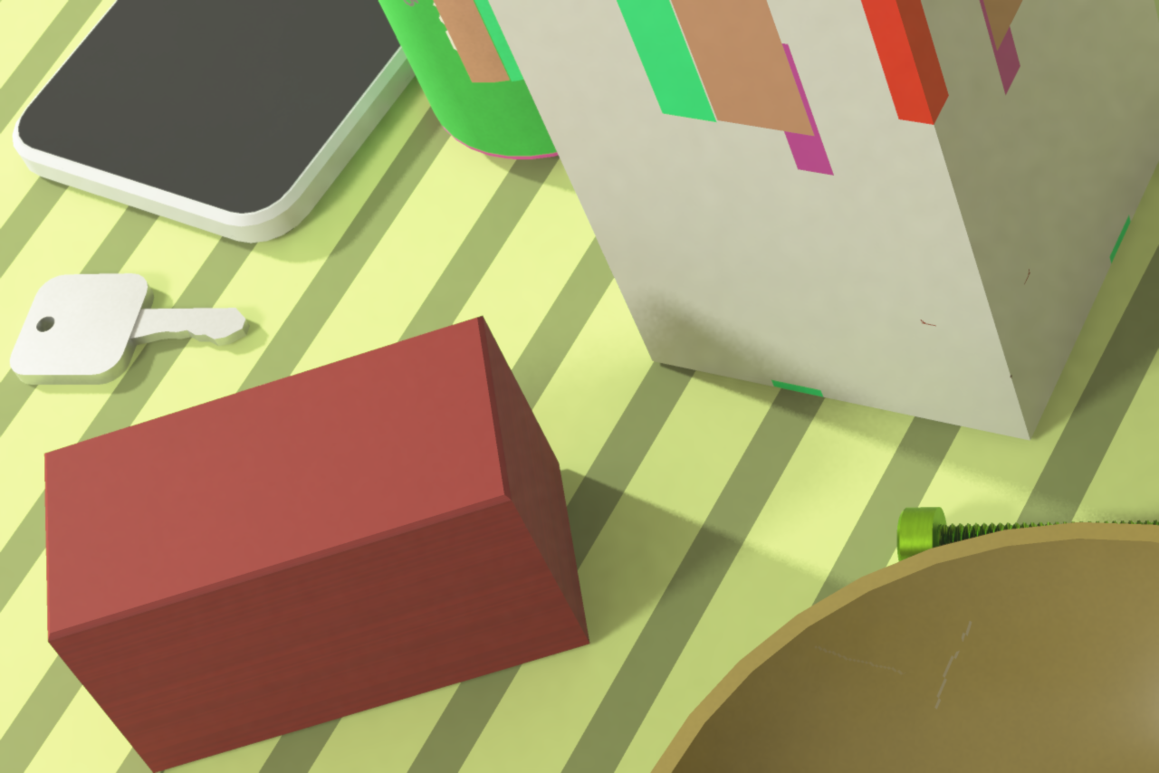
farther from camera: the key @ (x=105, y=329) than the block @ (x=311, y=548)? Reply YES or NO.
YES

Distance of point (x=214, y=448) relative to the key @ (x=105, y=329)?
around 0.093 meters

Depth to point (x=469, y=26), please.
around 0.529 meters

